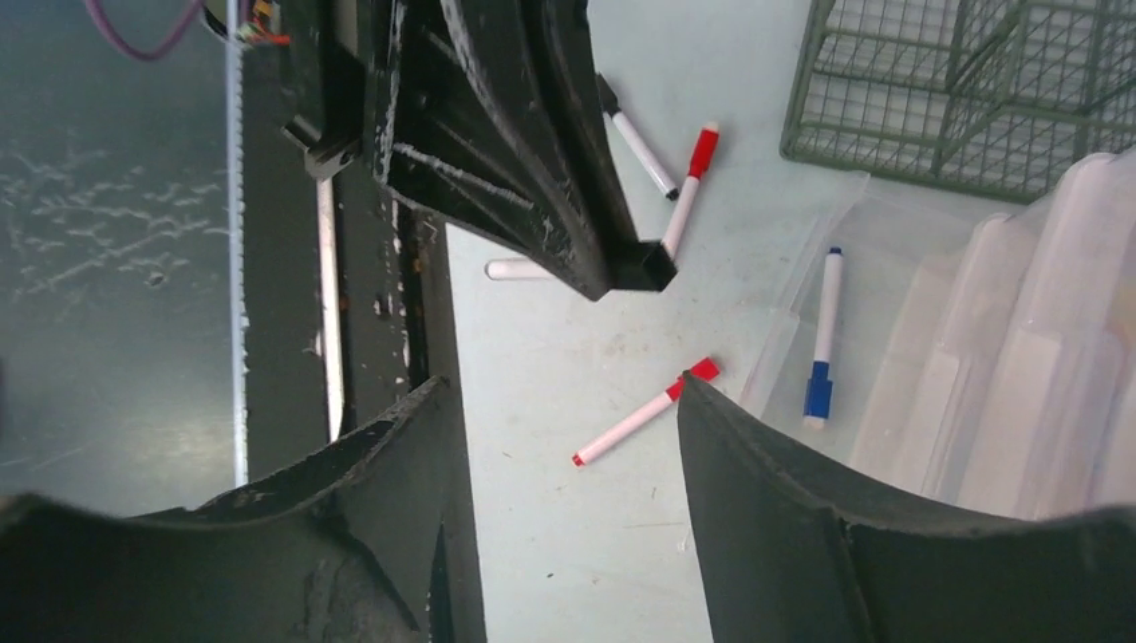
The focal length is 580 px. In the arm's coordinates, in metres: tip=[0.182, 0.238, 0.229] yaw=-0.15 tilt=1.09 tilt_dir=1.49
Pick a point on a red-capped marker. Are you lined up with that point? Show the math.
Red-capped marker: at (649, 409)
Where the gripper would land if it went straight down: (613, 416)
Gap right in the picture ≈ 0.023 m
Gap up in the picture ≈ 0.004 m
Picture right, in the arm's axes = (cos(yaw), sin(yaw)) = (cos(-0.15), sin(-0.15)) = (0.989, -0.149)
Picture up, in the arm's axes = (-sin(yaw), cos(yaw)) = (0.149, 0.989)
Move = gap right × picture right + gap up × picture up = 0.023 × (0.989, -0.149) + 0.004 × (0.149, 0.989) = (0.023, 0.001) m
New position = tip + move = (0.182, 0.238) + (0.023, 0.001) = (0.205, 0.239) m
Length of the move = √(0.023² + 0.001²) = 0.023 m
Lined up (within 0.02 m)? 0.023 ≥ 0.02, so no
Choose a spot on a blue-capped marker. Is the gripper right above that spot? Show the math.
Blue-capped marker: at (817, 395)
Where the gripper would land if it went straight down: (613, 416)
Gap right in the picture ≈ 0.120 m
Gap up in the picture ≈ 0.011 m
Picture right, in the arm's axes = (cos(yaw), sin(yaw)) = (cos(-0.15), sin(-0.15)) = (0.989, -0.149)
Picture up, in the arm's axes = (-sin(yaw), cos(yaw)) = (0.149, 0.989)
Move = gap right × picture right + gap up × picture up = 0.120 × (0.989, -0.149) + 0.011 × (0.149, 0.989) = (0.120, -0.007) m
New position = tip + move = (0.182, 0.238) + (0.120, -0.007) = (0.302, 0.231) m
Length of the move = √(0.120² + (-0.007)²) = 0.120 m
Lined up (within 0.02 m)? 0.120 ≥ 0.02, so no
